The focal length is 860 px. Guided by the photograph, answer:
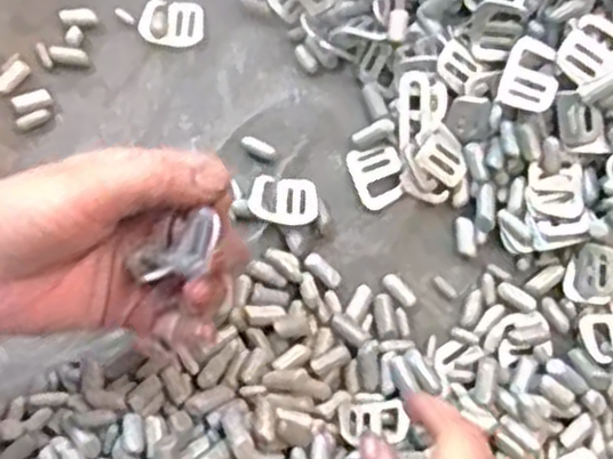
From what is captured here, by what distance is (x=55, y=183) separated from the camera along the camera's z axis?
0.323m

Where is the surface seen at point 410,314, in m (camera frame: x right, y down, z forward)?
(0.051, 0.042, 0.424)

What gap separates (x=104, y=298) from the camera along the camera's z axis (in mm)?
355

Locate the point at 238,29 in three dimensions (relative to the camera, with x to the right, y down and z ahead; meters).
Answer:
(-0.037, -0.108, 0.463)

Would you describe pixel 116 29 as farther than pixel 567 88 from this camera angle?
Yes

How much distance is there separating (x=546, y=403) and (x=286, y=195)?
0.161 meters

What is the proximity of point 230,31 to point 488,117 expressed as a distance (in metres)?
0.146

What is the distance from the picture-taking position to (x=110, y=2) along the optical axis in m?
0.472

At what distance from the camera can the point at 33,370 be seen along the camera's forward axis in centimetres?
40.2

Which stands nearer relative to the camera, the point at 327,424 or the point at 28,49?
the point at 327,424

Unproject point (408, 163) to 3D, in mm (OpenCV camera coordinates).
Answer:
(51, -33, 427)

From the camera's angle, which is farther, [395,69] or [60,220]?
[395,69]

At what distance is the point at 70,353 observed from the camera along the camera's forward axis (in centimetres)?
40.8

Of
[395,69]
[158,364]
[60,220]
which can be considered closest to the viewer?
[60,220]

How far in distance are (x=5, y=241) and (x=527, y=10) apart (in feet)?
0.861

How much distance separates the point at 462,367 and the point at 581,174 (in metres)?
0.112

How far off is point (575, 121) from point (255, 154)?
15.9 cm

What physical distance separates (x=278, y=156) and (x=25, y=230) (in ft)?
0.517

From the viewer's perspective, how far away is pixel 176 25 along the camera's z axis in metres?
0.462

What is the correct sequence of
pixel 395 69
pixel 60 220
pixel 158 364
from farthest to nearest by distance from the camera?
pixel 395 69 > pixel 158 364 > pixel 60 220

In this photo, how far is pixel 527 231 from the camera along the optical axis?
0.421m

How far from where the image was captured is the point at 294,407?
38.9 centimetres

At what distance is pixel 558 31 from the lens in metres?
0.406
